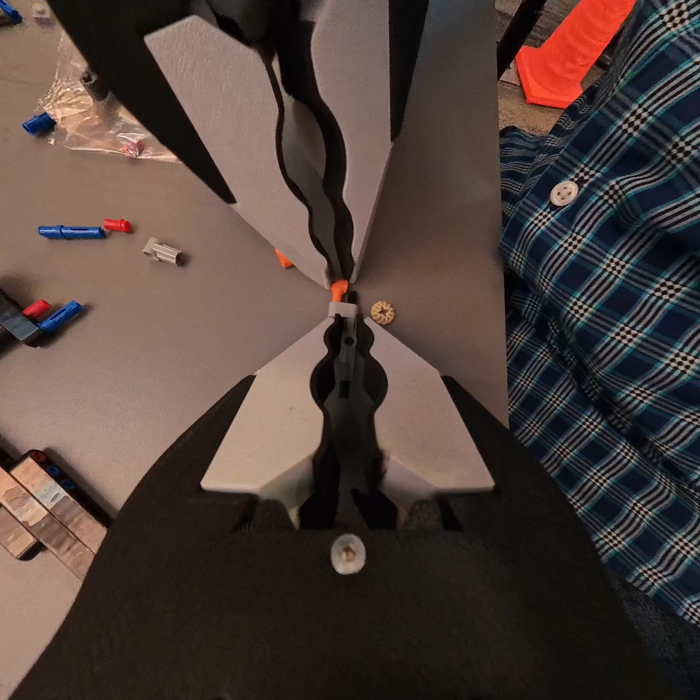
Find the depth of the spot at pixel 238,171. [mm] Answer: Maybe 92 mm.
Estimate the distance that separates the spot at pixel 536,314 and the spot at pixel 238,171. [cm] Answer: My estimate is 18.7 cm.
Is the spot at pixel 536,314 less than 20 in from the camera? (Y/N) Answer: Y
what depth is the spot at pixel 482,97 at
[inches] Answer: 8.4 in.
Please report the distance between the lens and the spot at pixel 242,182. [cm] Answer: 9.5 cm from the camera.
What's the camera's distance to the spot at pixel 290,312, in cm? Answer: Depth: 15.1 cm.
